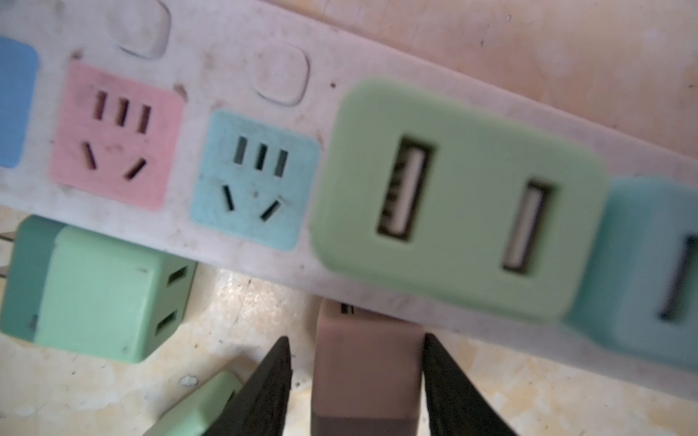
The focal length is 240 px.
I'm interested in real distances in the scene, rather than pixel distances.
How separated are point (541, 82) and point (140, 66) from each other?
0.494 feet

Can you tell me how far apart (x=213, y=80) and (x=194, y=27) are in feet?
0.049

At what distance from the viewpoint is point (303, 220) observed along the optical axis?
7.7cm

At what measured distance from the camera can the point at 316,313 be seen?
111 millimetres

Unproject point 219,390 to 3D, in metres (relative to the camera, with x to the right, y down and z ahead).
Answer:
(-0.054, 0.067, 0.098)

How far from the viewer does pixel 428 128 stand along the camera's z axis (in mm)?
31

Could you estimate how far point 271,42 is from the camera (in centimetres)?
7.3

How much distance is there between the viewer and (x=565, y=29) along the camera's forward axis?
0.348 feet

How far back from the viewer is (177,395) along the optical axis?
0.111 metres

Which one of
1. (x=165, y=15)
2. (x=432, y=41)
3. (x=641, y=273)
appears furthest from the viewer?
(x=432, y=41)

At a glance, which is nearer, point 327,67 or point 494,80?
point 327,67

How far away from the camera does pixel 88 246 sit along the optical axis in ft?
0.258

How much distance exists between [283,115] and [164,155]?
1.50 inches

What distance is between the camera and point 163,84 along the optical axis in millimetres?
72

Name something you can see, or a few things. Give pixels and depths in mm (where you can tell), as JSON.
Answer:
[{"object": "strip", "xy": [212, 64], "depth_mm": 72}, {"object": "green plug", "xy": [453, 199]}, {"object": "brown plug", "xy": [366, 369]}, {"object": "teal plug", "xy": [649, 271]}]

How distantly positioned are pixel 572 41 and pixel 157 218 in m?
0.175

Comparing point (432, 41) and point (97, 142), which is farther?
point (432, 41)

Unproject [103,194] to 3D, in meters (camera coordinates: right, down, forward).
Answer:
(-0.076, -0.005, 0.074)
